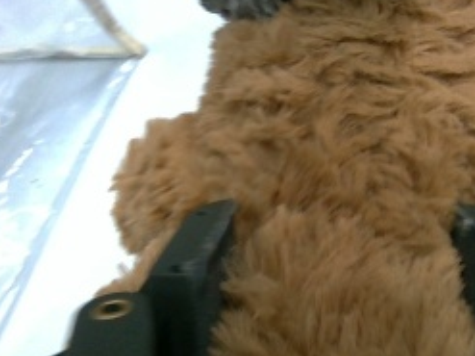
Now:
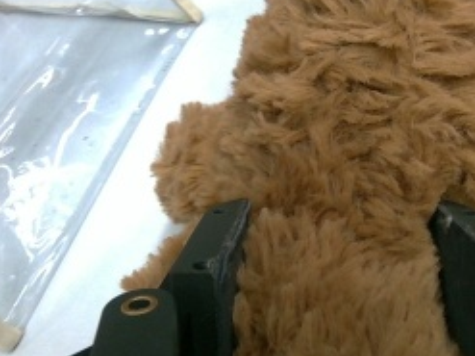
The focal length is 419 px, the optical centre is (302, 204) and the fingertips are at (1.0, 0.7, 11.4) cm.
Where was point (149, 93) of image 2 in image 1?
[95, 129]
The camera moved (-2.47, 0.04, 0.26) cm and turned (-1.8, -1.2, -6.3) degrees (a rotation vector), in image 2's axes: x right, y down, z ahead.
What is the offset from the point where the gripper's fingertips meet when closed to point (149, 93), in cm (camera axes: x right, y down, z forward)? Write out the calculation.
In image 1: (95, 129)
Lens distortion: small
With the camera's turn undone = (95, 129) rotated by (1.8, 1.2, 6.3) degrees = (115, 94)
Shift in x = 115 - 149 = -34 px
Pixels from centre = 115 - 302 = -187 px
Depth = (focal length × move right - pixels from centre × move ahead) / shift = (419 × (-2.47) - (-187) × 0.26) / (-34) = (-1034.93 - (-48.62)) / (-34) = -986.31 / (-34) = 29.0 cm
Right of the camera = (x - centre x) × depth / focal length = (149 - 302) × 29.0 / 419 = -10.6 cm
Down from the camera = (y - centre y) × depth / focal length = (93 - 204) × 29.0 / 419 = -7.7 cm
Offset = (right, down, depth) - fingertips = (-10.6, -7.7, 29.0) - (1.0, 0.7, 11.4) = (-11.6, -8.4, 17.6) cm
Is that point where the fingertips would close? no
